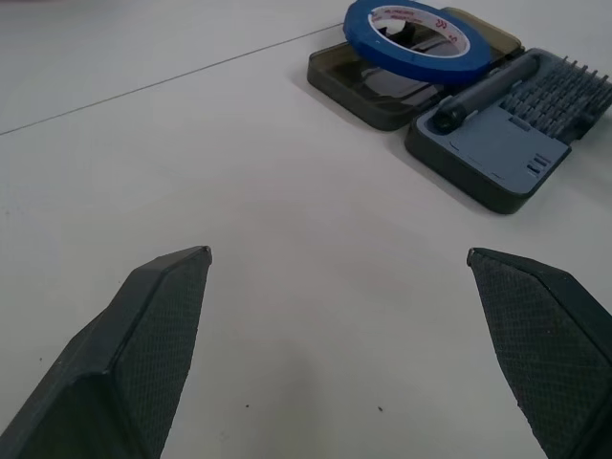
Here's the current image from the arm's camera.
The distance between the lens and the spot at pixel (474,76) is 11 inches.
In this photo, of the spot at pixel (523,52) and the spot at pixel (569,411), the more distant one is the spot at pixel (523,52).
From the viewpoint of this photo, the spot at pixel (171,316) is 3 inches away.
The distance between the lens and the spot at pixel (299,33) is 12 inches.
Of the pair the spot at pixel (557,196) and the spot at pixel (134,414), the one farther out is the spot at pixel (557,196).
